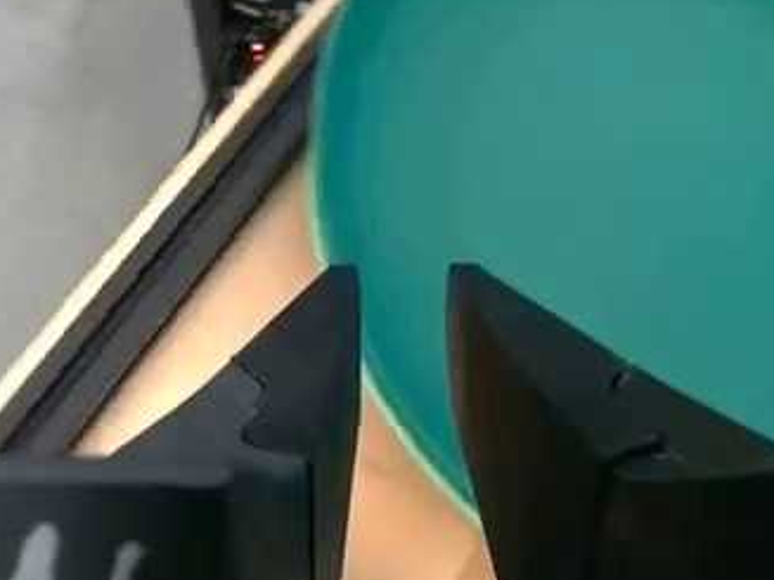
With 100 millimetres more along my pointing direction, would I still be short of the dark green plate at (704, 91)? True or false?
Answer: True.
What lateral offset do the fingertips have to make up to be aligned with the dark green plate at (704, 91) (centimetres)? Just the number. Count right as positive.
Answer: +11.8
